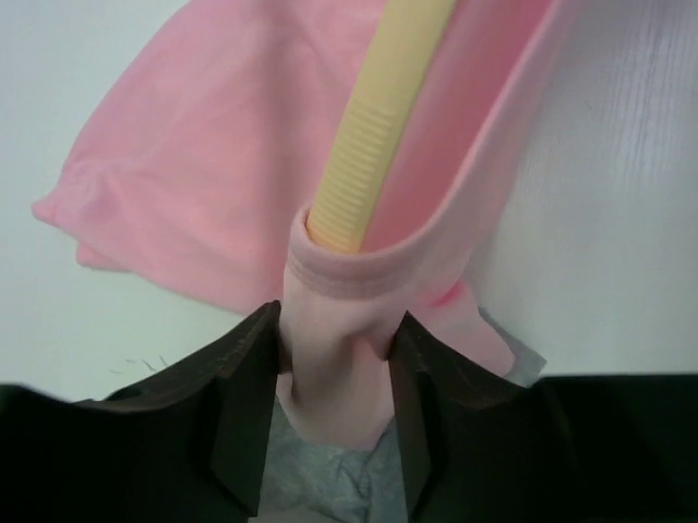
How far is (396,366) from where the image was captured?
0.409ft

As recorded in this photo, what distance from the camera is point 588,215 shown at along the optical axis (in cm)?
31.3

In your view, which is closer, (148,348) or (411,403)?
(411,403)

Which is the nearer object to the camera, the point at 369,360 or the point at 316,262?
the point at 316,262

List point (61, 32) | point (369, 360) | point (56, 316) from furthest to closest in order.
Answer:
point (56, 316)
point (61, 32)
point (369, 360)

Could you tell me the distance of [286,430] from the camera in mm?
376

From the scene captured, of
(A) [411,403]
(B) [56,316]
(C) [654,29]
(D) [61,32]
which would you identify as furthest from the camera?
(B) [56,316]

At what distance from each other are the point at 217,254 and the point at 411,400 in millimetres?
314

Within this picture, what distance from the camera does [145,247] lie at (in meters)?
0.39

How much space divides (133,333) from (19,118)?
0.24 metres

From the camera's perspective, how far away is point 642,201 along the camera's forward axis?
0.30m

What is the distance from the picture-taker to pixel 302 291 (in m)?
0.13

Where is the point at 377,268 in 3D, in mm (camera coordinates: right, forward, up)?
(7, 119, -2)

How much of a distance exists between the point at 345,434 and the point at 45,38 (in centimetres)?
45.8

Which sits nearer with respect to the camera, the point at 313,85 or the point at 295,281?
the point at 295,281

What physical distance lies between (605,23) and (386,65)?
284 mm

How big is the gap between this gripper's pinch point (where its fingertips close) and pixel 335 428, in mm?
48

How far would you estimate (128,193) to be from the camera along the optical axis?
1.283 ft

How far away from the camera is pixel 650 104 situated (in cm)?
29.7

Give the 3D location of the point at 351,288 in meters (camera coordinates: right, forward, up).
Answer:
(0.000, 0.121, -0.007)

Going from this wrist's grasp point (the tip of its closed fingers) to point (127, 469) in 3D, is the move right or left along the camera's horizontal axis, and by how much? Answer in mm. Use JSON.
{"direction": "left", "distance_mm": 23}

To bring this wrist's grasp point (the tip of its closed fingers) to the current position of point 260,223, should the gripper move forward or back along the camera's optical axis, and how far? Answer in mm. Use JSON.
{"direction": "forward", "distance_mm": 217}

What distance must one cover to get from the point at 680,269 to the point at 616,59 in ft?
0.51

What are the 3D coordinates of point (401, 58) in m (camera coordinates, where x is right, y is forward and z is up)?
(0.012, 0.103, 0.050)

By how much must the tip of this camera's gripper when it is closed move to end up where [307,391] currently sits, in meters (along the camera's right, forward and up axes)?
(-0.009, 0.000, -0.027)

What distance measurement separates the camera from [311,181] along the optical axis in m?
0.35

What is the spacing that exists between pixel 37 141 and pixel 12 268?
0.439 feet
